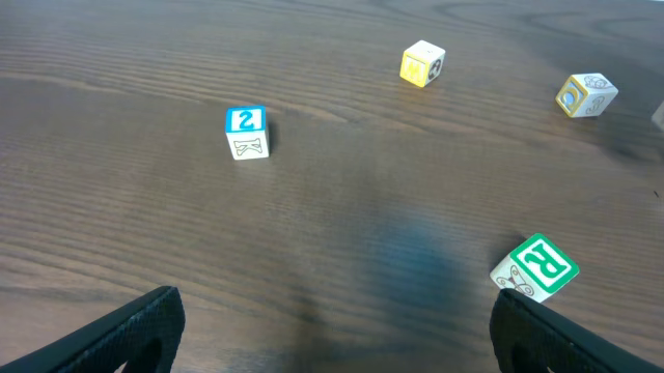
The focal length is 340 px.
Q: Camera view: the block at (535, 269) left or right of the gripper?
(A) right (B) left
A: A
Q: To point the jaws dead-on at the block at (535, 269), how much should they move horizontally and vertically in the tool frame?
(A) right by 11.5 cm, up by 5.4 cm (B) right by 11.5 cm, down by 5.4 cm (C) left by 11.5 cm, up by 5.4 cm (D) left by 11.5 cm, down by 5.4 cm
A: B
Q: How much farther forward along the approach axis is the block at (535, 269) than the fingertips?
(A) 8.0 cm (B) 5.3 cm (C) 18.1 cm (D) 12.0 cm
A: A
